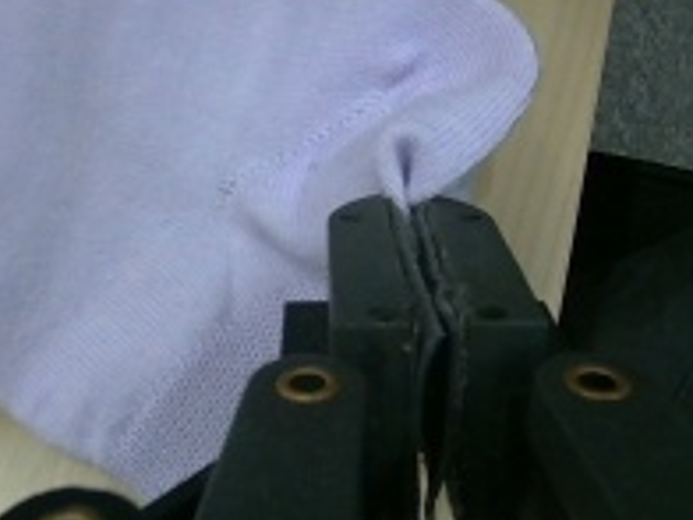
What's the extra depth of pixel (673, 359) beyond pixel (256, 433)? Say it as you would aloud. eighteen centimetres
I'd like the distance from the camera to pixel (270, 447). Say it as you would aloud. six centimetres
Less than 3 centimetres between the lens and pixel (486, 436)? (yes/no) no
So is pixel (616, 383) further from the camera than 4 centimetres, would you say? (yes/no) yes
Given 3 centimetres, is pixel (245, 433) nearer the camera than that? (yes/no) no
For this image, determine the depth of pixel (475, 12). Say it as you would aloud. seventeen centimetres
